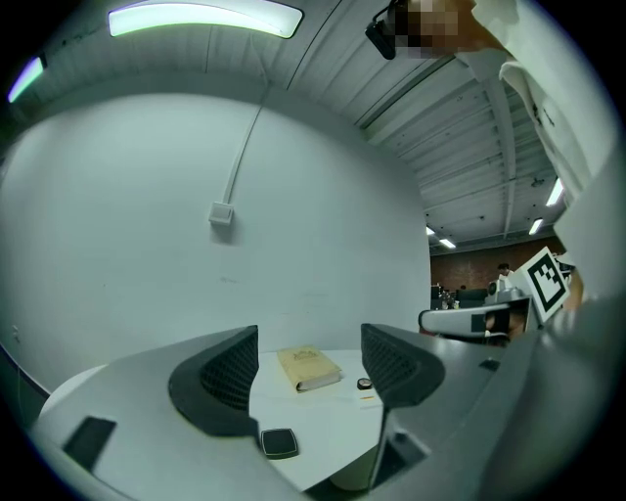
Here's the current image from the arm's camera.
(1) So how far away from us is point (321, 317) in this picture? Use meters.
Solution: approximately 0.729 meters
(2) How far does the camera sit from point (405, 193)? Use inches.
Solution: approximately 54.1 inches
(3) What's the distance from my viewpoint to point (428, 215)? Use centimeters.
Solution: approximately 282.2 centimeters
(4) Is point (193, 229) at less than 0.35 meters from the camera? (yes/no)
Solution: no
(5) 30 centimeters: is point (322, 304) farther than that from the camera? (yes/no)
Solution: yes
